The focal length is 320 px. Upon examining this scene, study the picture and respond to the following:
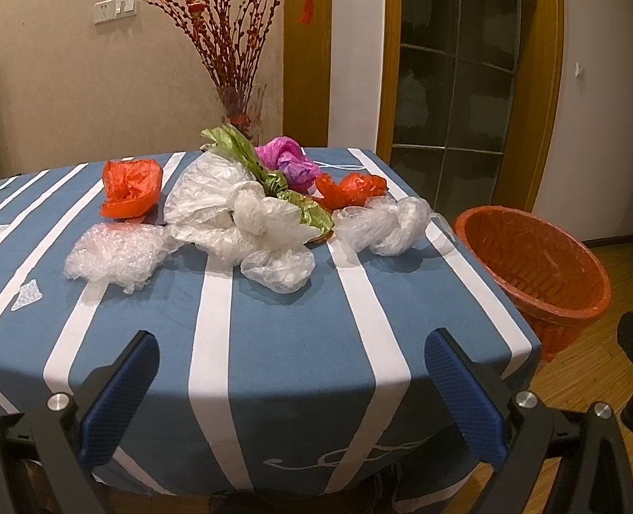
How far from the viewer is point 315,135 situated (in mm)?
1096

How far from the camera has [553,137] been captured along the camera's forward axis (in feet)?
4.263

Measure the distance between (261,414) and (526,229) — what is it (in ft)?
1.778

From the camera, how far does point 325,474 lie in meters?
0.315

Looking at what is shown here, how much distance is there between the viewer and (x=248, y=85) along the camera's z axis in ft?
2.245

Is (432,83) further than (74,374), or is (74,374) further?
(432,83)

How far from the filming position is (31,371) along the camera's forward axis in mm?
172

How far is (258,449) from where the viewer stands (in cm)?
24.5

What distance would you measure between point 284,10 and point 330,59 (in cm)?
23.7

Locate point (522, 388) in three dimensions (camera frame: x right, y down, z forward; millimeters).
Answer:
(221, 140, 269)

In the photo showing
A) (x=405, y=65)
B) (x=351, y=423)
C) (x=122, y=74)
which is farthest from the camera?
(x=405, y=65)

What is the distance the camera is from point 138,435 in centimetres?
21.6

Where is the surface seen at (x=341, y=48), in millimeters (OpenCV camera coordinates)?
(97, -717, 937)

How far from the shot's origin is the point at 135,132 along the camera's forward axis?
0.963 metres

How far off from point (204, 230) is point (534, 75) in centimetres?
181.7

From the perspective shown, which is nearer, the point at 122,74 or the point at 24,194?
the point at 24,194

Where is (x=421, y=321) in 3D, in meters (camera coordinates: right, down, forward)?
(0.092, 0.057, 0.266)

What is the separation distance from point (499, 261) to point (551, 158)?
138.9cm

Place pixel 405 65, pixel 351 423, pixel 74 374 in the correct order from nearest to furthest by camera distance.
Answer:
pixel 74 374, pixel 351 423, pixel 405 65

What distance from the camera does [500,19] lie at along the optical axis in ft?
3.745

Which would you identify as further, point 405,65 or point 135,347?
point 405,65

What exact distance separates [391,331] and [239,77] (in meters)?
0.681

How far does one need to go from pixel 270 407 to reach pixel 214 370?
0.048m
